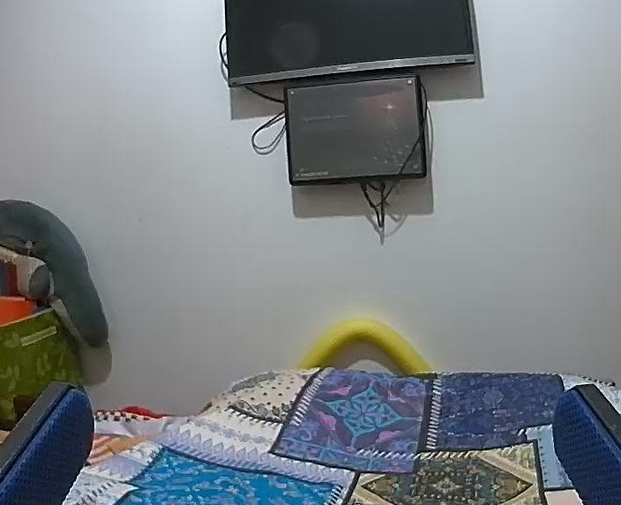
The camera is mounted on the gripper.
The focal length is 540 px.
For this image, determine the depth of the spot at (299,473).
69.1 cm.

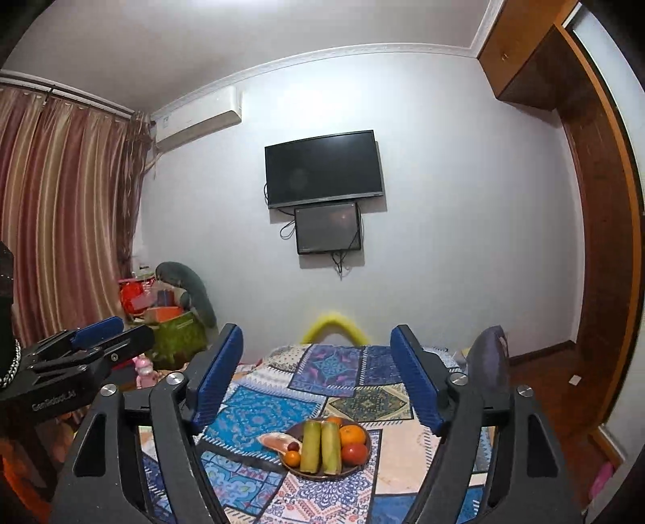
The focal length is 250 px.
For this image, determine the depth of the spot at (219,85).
161.4 cm.

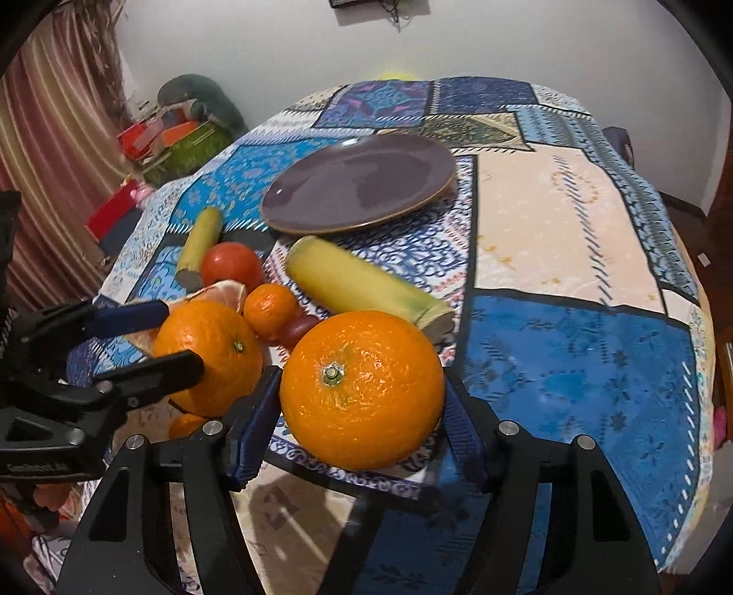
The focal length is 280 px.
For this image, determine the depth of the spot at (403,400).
8.4 cm.

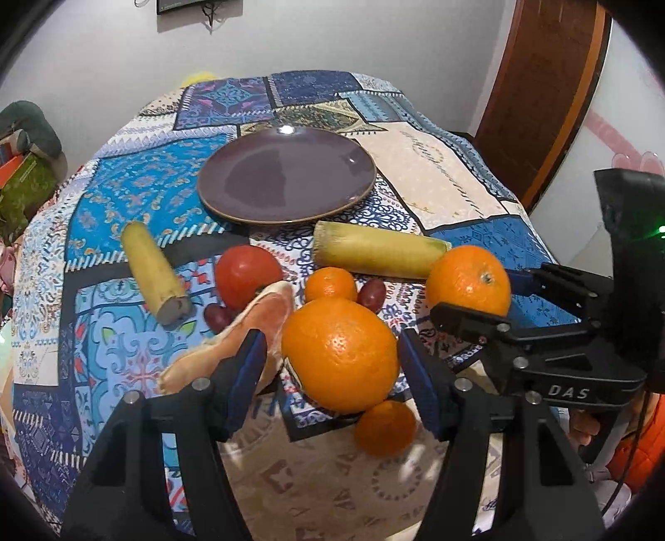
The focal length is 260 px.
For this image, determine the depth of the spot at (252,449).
11.3 cm.

